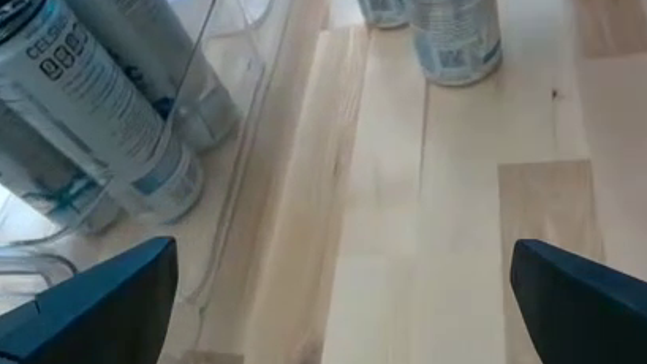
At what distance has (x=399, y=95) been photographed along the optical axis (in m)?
0.350

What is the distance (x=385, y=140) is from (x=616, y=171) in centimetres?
12.9

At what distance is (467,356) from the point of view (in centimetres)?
24.2

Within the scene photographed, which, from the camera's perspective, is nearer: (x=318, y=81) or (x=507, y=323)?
(x=507, y=323)

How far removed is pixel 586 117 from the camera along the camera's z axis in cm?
29.5

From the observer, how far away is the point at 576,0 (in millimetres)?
349

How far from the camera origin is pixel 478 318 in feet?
0.823

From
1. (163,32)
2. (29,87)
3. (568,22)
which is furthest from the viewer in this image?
(568,22)

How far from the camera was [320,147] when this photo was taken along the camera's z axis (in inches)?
13.60

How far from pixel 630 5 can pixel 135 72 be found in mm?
315

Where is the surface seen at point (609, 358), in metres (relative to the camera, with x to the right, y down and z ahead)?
(0.044, 0.027, 0.080)

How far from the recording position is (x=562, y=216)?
26.7cm

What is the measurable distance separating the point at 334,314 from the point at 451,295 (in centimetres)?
6.1

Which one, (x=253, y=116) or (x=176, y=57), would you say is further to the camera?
(x=253, y=116)

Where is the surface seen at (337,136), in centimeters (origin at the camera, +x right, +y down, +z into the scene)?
(0.9, -3.0, 34.7)

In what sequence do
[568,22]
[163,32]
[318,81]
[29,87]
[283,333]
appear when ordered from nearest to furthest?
1. [29,87]
2. [283,333]
3. [163,32]
4. [568,22]
5. [318,81]

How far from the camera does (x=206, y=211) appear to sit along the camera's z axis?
13.55 inches

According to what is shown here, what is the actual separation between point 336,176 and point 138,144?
0.122 m

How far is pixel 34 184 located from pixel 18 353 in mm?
291

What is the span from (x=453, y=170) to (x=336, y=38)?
0.533 ft

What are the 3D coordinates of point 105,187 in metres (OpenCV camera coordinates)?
(-0.138, 0.003, 0.317)

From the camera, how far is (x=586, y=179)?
0.274 m

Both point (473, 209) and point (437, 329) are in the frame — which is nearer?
point (437, 329)
